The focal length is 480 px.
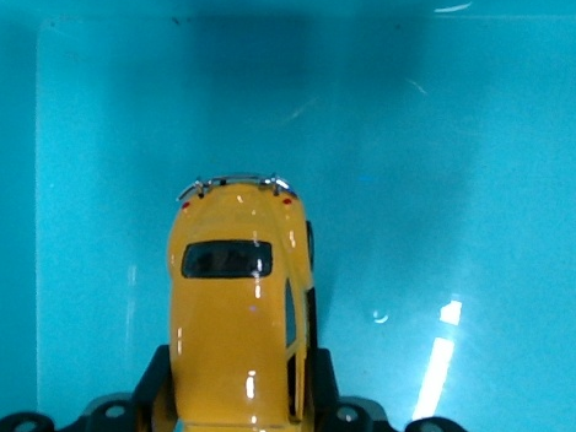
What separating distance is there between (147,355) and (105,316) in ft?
0.085

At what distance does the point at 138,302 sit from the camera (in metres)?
0.206

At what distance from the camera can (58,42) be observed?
0.194 m

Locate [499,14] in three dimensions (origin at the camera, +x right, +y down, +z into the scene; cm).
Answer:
(7.2, -6.9, 16.0)

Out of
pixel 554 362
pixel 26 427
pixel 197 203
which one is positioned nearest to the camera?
pixel 26 427

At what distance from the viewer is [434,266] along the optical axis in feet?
0.593

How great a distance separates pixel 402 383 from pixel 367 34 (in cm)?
13.4

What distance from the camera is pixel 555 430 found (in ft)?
0.590

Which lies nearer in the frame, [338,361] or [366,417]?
[366,417]

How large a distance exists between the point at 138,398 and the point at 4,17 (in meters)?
0.154

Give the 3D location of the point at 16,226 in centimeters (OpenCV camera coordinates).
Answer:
(-11.6, 0.4, 20.0)

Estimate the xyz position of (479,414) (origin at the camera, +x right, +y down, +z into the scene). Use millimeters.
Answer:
(73, 76, 185)

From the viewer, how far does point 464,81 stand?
16.7cm

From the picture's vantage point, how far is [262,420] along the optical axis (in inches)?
5.46

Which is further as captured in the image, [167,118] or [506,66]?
[167,118]

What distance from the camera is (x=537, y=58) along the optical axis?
0.529 feet

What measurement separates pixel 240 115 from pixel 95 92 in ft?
0.210

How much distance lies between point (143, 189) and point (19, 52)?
75 mm

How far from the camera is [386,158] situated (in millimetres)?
178

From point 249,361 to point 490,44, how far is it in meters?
0.132

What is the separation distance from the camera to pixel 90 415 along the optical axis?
117 mm

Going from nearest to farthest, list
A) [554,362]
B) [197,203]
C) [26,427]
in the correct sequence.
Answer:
1. [26,427]
2. [197,203]
3. [554,362]
